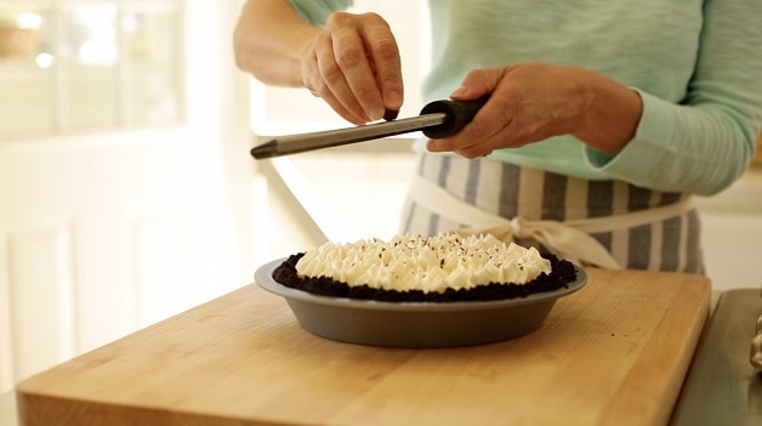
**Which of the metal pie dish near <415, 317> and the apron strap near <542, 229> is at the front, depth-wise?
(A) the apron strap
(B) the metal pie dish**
B

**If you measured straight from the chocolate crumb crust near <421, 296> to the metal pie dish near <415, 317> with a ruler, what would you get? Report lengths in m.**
0.02 m.

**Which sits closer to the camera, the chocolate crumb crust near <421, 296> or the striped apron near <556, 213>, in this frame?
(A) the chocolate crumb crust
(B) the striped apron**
A

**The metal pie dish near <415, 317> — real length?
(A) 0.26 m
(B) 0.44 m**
A

